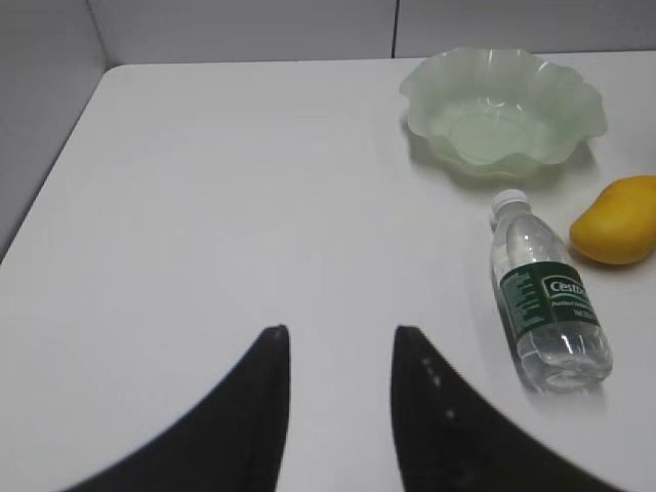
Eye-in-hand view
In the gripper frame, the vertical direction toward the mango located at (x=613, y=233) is down.
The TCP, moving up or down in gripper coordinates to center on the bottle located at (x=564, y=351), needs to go 121 millimetres down.
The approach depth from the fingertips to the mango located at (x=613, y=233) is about 290 millimetres.
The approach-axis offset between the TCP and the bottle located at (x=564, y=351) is 187 millimetres.
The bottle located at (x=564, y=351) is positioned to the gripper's right.
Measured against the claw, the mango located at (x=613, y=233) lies right.
